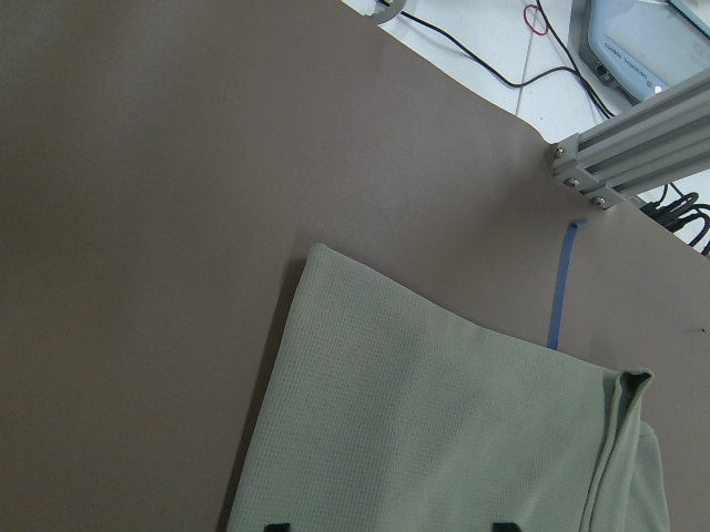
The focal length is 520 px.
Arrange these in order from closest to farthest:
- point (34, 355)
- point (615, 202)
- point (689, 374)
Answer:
point (34, 355) → point (615, 202) → point (689, 374)

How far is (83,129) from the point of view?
25.5 cm

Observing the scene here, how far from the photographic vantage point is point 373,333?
30.8 cm

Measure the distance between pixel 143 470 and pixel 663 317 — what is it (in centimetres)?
43.0

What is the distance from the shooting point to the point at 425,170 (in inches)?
14.00

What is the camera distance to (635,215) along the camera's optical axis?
463mm

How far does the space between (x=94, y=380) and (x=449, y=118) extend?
0.938 ft

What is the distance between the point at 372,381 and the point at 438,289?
0.079m

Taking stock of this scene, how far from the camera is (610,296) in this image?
16.66 inches

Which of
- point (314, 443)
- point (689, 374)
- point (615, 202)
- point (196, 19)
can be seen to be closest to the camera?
point (314, 443)

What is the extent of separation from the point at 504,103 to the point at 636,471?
38.6 cm

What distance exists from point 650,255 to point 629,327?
8.0 centimetres

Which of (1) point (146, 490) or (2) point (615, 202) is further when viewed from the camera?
(2) point (615, 202)

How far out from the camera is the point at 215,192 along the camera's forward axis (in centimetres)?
28.1

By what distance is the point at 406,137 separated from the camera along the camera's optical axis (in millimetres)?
354

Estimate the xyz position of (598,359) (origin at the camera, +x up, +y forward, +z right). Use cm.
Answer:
(-7.0, 40.0, 18.8)

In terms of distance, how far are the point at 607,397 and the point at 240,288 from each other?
0.967ft

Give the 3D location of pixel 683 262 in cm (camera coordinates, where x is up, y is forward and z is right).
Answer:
(0.7, 48.7, 31.0)

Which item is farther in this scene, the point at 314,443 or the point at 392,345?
the point at 392,345

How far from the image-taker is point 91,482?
0.225 m

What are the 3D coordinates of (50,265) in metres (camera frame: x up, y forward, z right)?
(0.002, 0.235, -0.139)

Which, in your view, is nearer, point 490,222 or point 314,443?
point 314,443

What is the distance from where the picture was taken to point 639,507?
1.267ft
